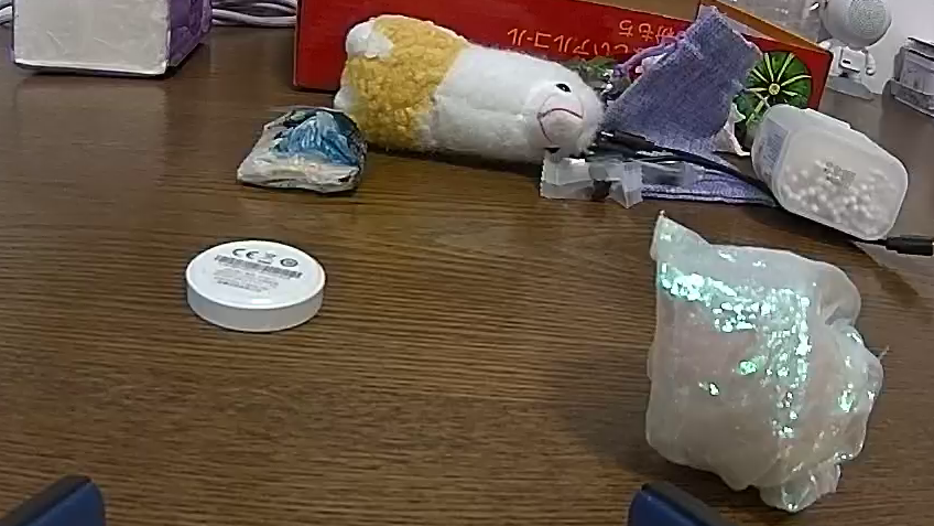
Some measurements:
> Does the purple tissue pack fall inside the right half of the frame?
no
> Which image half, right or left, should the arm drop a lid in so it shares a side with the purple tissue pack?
left
